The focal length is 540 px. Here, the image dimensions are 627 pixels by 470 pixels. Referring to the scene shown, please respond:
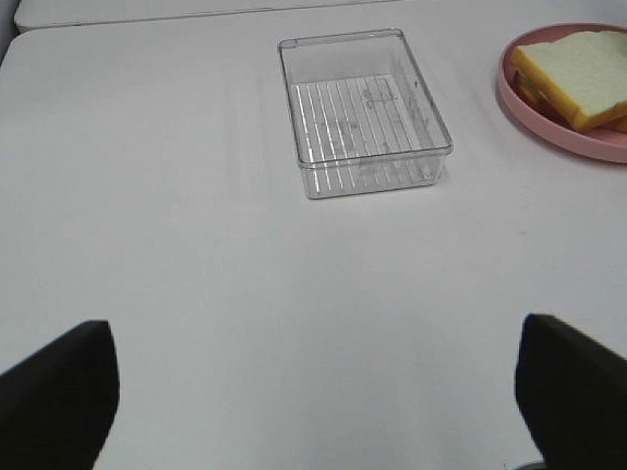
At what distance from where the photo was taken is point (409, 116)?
550 mm

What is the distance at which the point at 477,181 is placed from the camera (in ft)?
1.615

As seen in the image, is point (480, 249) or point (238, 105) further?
point (238, 105)

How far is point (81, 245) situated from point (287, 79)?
0.256m

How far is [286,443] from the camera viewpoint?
35.1 cm

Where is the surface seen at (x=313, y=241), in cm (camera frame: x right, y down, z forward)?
(0.0, 0.5, 45.3)

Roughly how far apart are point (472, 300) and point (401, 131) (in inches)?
7.85

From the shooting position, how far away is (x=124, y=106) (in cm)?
56.9

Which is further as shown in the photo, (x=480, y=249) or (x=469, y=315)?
(x=480, y=249)

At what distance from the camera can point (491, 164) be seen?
0.506 metres

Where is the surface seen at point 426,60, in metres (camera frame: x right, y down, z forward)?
(0.130, -0.200, 0.611)

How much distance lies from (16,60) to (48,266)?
0.320 meters

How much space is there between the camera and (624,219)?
46.1 centimetres

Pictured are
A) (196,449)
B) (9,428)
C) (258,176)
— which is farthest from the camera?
(258,176)

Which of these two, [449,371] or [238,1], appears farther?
[238,1]

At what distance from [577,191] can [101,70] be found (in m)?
0.514

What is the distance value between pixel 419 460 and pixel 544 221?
233 mm

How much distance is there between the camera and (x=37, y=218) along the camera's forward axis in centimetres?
47.3

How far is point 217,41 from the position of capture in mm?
641

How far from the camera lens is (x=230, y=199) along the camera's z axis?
0.484 meters

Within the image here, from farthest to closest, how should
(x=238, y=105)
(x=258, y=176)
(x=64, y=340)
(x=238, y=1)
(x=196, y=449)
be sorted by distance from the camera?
(x=238, y=1) → (x=238, y=105) → (x=258, y=176) → (x=196, y=449) → (x=64, y=340)

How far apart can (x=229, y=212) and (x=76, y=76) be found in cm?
27.8

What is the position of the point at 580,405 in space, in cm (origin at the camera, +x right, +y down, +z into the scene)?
(4.8, 3.0, 9.8)
